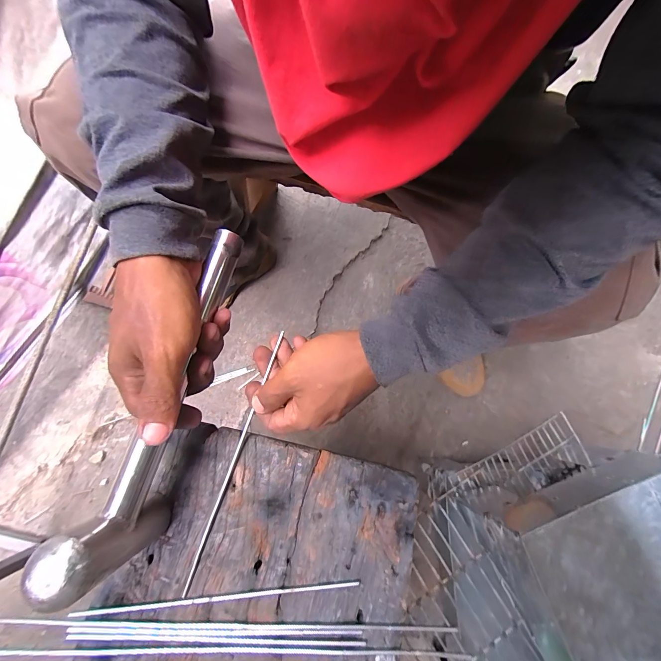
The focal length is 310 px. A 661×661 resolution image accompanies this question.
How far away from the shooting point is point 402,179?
0.732 feet

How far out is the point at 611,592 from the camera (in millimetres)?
359

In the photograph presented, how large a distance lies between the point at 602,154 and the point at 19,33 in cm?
80.3

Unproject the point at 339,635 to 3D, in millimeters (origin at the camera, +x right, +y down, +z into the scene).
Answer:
(7, 238, 245)

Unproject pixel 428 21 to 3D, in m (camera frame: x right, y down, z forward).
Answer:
(0.043, -0.136, 0.138)

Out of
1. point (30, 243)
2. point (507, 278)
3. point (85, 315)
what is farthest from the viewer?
point (85, 315)

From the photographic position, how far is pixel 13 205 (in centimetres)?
48.6

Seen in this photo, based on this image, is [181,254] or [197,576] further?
[197,576]

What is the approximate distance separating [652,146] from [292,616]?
39.6 centimetres

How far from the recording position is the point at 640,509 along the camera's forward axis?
1.281 feet

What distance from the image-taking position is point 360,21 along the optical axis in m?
0.14

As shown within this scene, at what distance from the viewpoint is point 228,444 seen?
0.929 feet

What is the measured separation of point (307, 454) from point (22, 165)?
0.65 meters

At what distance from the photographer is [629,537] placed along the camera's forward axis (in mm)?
383

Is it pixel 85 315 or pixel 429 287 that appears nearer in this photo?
pixel 429 287

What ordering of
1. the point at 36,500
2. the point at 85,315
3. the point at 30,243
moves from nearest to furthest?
the point at 30,243 → the point at 36,500 → the point at 85,315

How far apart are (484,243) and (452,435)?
1.813 feet

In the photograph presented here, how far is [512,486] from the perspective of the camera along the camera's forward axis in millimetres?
474

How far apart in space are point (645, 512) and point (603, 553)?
0.264 feet

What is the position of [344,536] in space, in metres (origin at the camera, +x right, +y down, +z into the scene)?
(0.011, 0.172, 0.262)

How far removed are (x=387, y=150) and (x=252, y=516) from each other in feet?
1.02

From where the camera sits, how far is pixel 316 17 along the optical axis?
145 mm

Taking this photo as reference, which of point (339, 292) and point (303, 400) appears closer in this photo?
point (303, 400)
